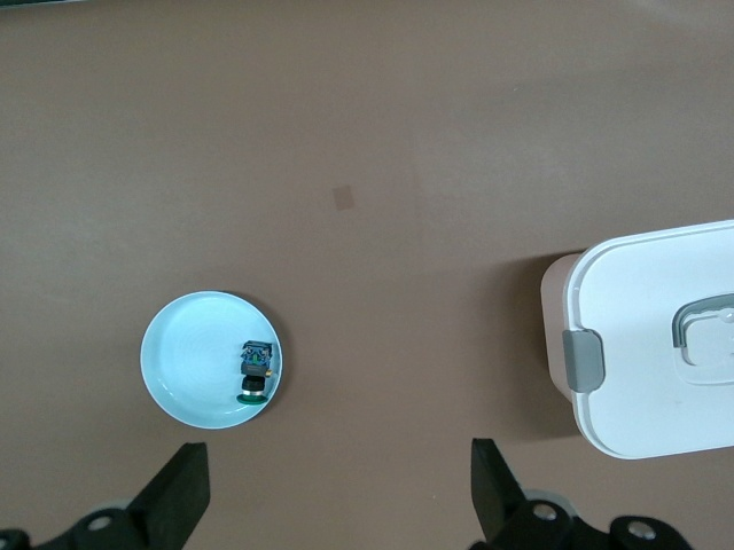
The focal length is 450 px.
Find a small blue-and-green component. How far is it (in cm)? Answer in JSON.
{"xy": [255, 372], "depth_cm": 57.2}
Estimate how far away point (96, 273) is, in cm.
58.8
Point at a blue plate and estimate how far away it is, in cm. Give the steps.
Position in the image: (189, 368)
Endpoints: (140, 360), (282, 360)
Apparent size = 282 - 140 = 142 px
Real size ≈ 18.7 cm
Depth = focal length * real size / apparent size = 450 * 18.7 / 142 = 59.3 cm
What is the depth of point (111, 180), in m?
0.578
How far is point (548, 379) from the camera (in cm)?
61.4
